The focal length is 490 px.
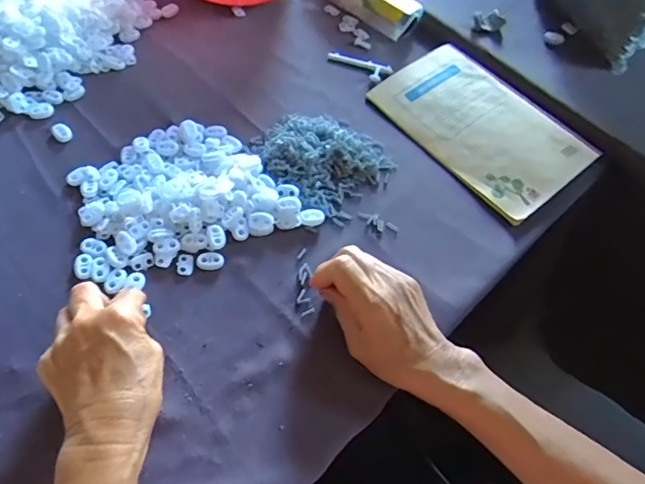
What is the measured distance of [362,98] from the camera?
555 mm

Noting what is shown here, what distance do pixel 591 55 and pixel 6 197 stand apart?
677mm

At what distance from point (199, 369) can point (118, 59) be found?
1.182ft

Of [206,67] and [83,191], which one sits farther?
[206,67]

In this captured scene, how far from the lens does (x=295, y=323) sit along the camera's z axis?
40.4 centimetres

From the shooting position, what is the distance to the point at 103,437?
10.79 inches

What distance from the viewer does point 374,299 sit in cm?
35.8

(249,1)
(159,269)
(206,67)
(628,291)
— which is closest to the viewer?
(159,269)

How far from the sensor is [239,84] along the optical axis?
53.3cm

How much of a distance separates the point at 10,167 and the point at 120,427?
295 millimetres

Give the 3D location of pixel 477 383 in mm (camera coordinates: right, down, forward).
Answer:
(107, 100, 368)

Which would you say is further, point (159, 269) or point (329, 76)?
point (329, 76)

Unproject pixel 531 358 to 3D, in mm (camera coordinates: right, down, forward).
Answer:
(383, 215, 979)

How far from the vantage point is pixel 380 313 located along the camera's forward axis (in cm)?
35.8

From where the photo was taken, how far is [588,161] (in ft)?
1.769

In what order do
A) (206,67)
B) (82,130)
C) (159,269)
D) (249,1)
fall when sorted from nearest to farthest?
(159,269) → (82,130) → (206,67) → (249,1)

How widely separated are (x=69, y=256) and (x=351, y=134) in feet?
0.978

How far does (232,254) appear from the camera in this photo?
0.423m

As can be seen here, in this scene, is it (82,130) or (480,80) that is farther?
(480,80)

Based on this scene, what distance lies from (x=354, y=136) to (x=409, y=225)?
11.2cm

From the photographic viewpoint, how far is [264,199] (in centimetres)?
44.6

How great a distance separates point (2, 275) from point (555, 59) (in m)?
0.662

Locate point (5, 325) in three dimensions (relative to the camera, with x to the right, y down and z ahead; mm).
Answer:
(-247, 65, 357)
